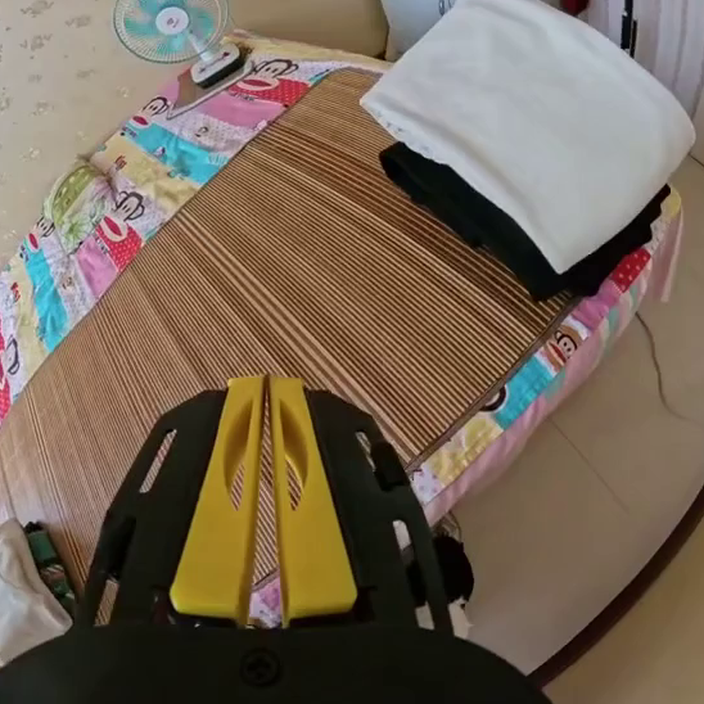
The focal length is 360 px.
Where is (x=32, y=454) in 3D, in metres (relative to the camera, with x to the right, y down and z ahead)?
(-0.949, 0.295, 0.762)

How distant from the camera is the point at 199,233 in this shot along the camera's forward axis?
873 millimetres

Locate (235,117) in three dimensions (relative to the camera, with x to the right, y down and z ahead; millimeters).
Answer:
(-336, -790, 1025)

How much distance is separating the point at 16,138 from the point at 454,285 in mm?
1743

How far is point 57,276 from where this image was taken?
1.02 meters

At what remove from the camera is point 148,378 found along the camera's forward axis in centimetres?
75.3

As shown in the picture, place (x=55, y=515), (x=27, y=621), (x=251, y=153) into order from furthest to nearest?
1. (x=251, y=153)
2. (x=55, y=515)
3. (x=27, y=621)

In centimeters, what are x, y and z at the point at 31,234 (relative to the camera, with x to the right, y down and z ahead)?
(-142.4, -60.9, 117.6)

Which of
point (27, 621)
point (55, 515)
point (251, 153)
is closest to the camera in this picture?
point (27, 621)

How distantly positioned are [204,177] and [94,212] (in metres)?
0.50

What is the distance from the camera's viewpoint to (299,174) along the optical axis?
2.797 feet

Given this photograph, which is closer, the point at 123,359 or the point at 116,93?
the point at 123,359

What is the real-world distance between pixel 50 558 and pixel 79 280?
0.90 meters

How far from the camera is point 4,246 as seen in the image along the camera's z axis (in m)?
1.13

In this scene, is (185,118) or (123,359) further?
(185,118)

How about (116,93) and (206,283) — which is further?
(116,93)

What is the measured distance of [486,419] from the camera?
0.58 m

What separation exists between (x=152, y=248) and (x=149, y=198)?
0.803 feet

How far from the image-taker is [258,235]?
32.23 inches

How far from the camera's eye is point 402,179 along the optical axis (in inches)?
27.20

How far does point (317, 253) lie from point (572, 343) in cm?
51.9

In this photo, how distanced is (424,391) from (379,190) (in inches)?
17.84

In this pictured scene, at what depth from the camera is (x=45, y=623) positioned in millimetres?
453
